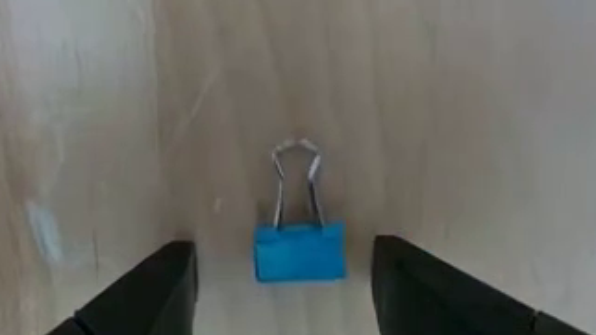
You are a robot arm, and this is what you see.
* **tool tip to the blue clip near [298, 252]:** 1.0 centimeters
